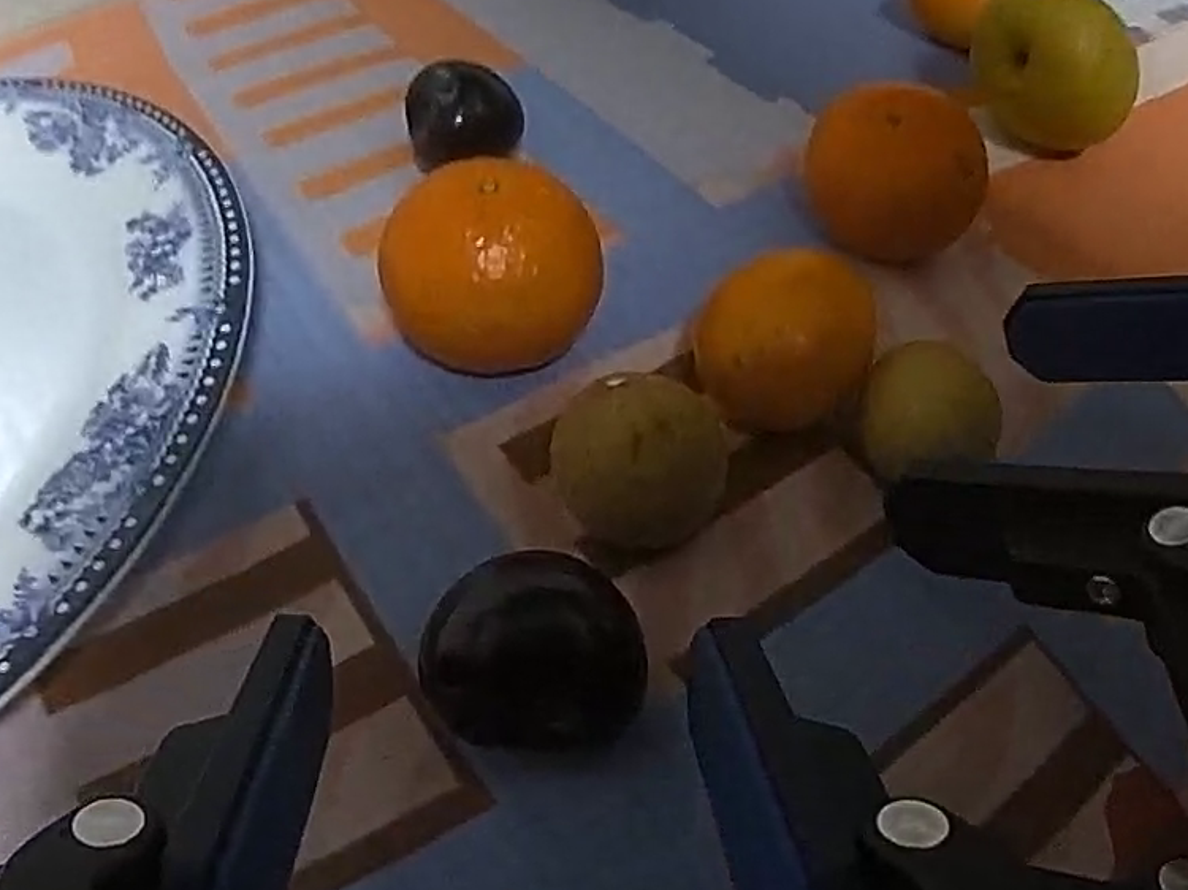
[request] If you read the photo like a line of English text, does the small yellow-brown fruit at pixel column 933, row 412 come after or before the middle?
[reply] after
[request] Sliding a ruler held flat across the picture from its top edge downward, which of the dark plum or the small yellow-brown fruit at pixel column 933, row 412 does the ruler reach first?
[reply] the small yellow-brown fruit
[request] Would a line sliding down from the top of the photo reach the small yellow-brown fruit at pixel column 933, row 412 before the dark plum?
[reply] yes
[request] Which side of the photo is the small yellow-brown fruit at pixel column 933, row 412 not on, right or left?
[reply] left
